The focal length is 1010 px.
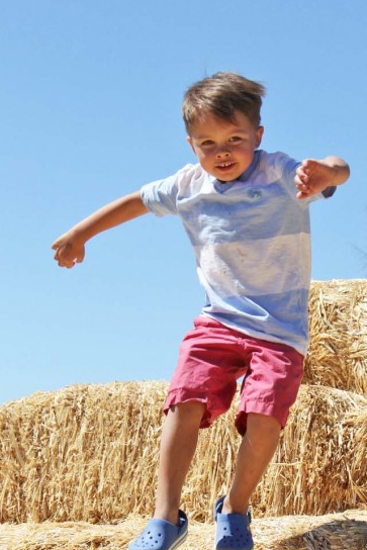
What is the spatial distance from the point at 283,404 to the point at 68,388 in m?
1.88

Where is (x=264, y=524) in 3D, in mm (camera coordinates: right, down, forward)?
(247, 762, 3039)

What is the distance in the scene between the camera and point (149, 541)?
8.61ft

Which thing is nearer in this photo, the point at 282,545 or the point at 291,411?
the point at 282,545

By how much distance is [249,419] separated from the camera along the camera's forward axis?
2749 mm

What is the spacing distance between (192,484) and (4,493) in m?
0.91

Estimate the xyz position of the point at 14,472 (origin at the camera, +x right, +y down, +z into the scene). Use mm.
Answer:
(-732, 856, 4357)

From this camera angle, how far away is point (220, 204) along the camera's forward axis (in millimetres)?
2989

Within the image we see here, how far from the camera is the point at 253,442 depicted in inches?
108

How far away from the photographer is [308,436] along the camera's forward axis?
3792 millimetres

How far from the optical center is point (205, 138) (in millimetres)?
2857

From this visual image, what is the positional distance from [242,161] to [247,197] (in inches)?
4.5

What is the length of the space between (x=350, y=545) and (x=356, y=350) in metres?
1.58

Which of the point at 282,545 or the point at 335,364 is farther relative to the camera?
the point at 335,364

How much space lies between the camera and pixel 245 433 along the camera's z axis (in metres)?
2.79

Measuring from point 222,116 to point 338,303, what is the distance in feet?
5.73

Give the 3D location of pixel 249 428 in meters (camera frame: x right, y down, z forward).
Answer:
(0.18, 0.42, 2.75)

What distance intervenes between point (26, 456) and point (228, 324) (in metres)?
1.80

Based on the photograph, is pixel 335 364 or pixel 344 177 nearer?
pixel 344 177

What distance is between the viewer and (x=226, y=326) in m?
2.89

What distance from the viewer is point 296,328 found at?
2862 mm
